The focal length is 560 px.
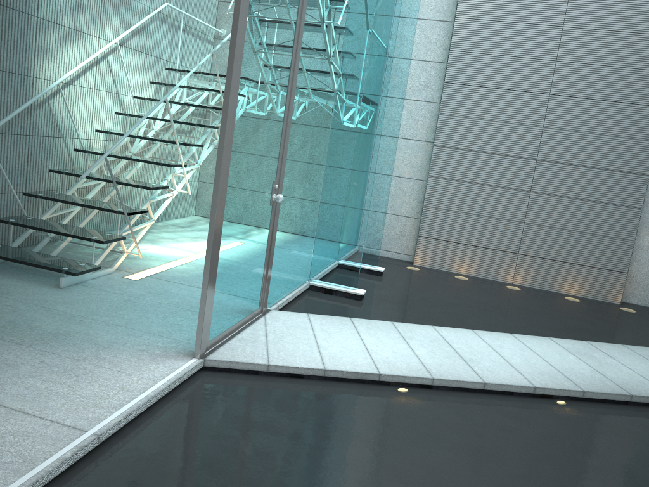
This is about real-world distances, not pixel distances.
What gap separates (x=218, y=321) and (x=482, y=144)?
368cm

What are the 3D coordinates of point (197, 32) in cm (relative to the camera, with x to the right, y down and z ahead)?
(-134, -203, 593)

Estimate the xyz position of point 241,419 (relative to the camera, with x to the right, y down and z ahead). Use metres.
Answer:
(-0.33, 0.77, 2.21)

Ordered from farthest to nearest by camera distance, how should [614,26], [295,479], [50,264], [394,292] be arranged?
[614,26] > [394,292] > [50,264] > [295,479]

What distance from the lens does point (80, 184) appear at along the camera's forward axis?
4.22 m

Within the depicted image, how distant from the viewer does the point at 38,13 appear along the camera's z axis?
3845 mm

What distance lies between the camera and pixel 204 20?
19.7 feet

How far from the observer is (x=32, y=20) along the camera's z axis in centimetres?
380

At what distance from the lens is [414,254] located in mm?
5835

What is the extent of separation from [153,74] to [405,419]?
4.14 m

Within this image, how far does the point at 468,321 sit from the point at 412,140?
2.40 m

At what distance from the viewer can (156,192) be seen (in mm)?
4104

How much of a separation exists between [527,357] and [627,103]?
3.12 metres

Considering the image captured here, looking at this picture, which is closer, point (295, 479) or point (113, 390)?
point (295, 479)

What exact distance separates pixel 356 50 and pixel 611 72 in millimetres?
2668

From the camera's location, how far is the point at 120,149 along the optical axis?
5.00m

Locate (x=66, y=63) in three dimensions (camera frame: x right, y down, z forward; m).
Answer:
(-1.92, -1.19, 4.18)

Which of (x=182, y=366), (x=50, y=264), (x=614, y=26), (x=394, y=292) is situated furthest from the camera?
(x=614, y=26)

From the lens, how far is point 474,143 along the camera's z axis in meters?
5.53

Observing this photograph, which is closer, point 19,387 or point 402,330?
point 19,387

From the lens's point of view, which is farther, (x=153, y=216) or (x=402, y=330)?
(x=153, y=216)

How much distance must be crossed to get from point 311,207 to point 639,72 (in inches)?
133

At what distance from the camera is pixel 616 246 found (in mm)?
5300
